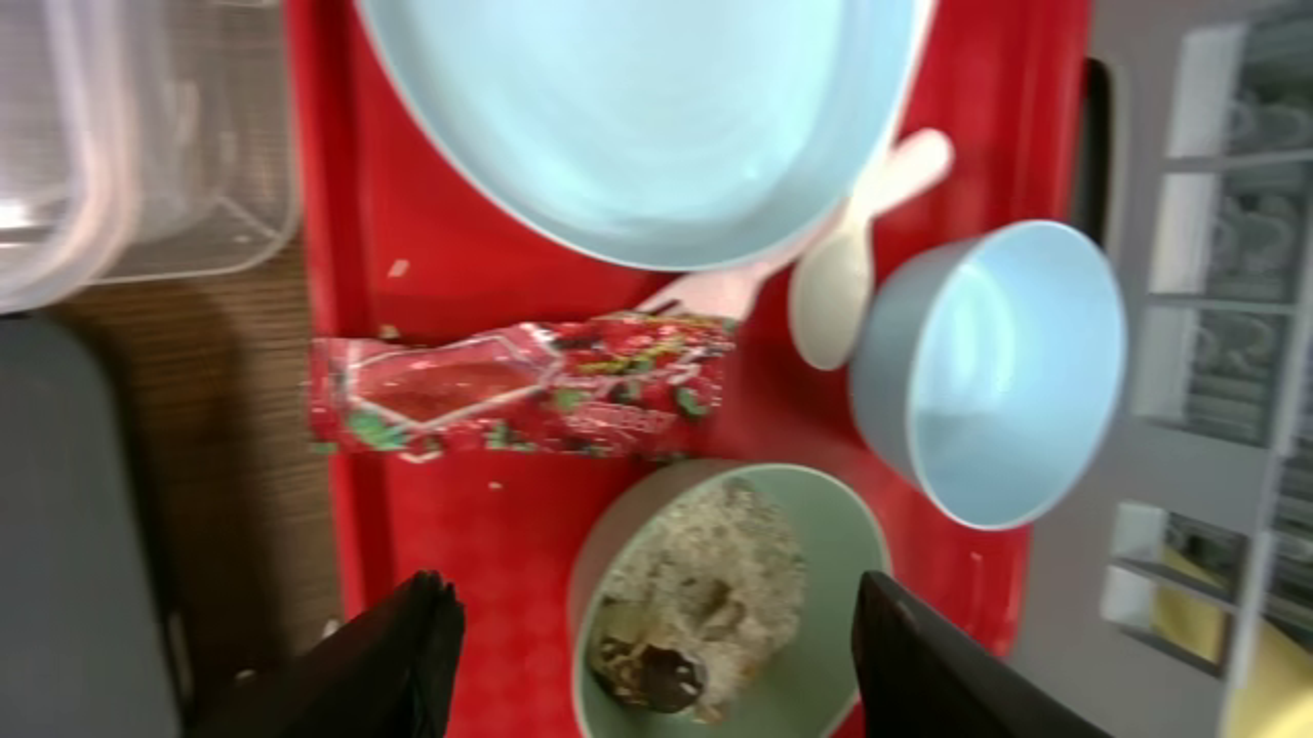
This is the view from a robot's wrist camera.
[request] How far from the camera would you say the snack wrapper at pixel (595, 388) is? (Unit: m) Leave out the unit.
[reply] 0.221
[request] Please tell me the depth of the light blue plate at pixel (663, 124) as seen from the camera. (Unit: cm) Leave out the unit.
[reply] 22.2
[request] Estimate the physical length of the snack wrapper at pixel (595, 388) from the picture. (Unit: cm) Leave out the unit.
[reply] 13.3
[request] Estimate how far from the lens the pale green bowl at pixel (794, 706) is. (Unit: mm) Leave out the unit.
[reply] 249
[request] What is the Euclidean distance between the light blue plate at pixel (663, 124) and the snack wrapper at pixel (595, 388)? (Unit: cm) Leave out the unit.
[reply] 9.1
